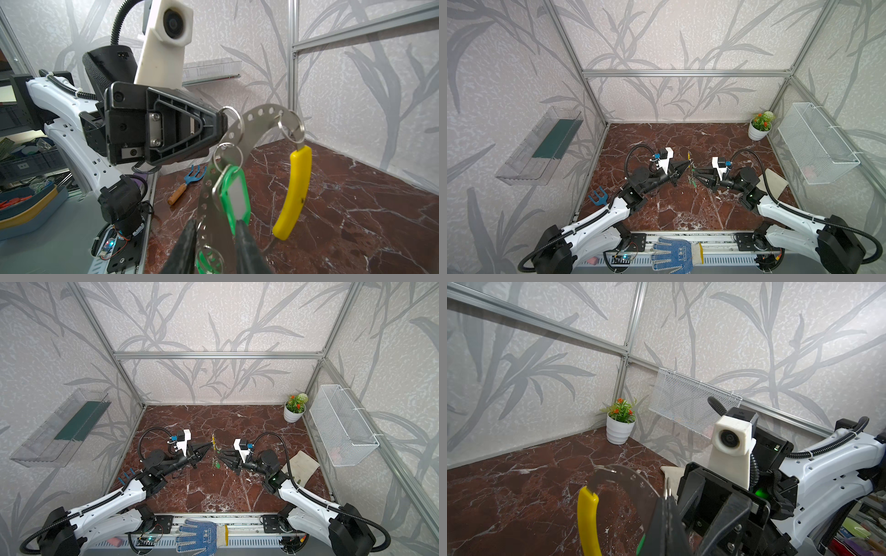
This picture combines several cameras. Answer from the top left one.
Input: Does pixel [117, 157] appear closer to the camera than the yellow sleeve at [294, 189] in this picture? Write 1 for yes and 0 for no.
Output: 0
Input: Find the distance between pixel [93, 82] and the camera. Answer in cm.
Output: 19.3 cm
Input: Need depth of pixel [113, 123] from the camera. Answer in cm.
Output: 12.8 cm
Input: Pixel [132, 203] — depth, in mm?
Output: 385 mm
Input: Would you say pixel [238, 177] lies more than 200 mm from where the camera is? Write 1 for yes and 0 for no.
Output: 0
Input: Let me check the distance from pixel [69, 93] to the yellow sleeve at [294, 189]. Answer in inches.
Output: 15.9 in
